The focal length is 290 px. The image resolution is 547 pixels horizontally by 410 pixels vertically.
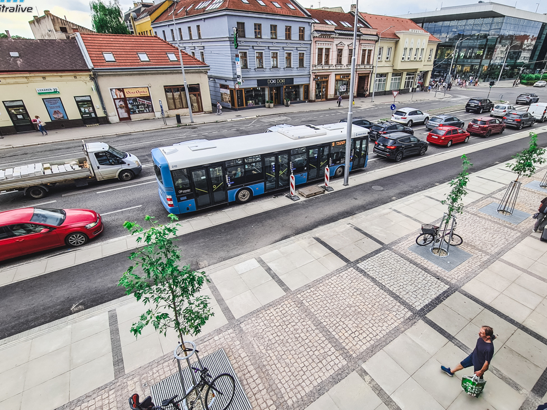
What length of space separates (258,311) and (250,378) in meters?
1.90

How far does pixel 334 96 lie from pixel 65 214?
129ft

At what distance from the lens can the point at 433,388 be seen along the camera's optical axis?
18.7ft

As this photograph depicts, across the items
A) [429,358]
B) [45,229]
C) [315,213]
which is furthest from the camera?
[315,213]

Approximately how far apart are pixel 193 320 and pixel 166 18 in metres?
51.9

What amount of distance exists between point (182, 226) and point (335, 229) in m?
6.35

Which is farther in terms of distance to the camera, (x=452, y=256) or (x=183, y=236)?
(x=183, y=236)

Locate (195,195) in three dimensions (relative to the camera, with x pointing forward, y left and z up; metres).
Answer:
(12.70, 3.27, 0.39)

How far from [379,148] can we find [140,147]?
17.7 m

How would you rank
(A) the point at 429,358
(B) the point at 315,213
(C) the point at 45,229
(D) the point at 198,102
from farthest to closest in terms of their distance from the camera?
(D) the point at 198,102 > (B) the point at 315,213 > (C) the point at 45,229 > (A) the point at 429,358

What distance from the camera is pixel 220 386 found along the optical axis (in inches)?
234

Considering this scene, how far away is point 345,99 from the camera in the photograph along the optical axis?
43880 millimetres

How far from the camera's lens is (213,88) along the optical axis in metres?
39.1

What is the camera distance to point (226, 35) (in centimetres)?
3201

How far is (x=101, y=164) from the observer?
53.1ft

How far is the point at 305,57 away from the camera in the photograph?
37765 millimetres

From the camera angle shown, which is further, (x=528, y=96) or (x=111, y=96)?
(x=528, y=96)

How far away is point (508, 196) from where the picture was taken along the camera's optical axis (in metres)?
13.4

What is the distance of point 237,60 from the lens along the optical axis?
106 ft

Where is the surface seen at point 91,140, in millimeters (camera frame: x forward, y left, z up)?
(25316, 14967, 5291)

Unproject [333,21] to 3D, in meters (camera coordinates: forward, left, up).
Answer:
(39.97, -8.40, 25.45)

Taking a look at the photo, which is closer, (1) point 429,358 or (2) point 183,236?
(1) point 429,358

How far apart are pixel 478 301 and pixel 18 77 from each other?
34343 mm
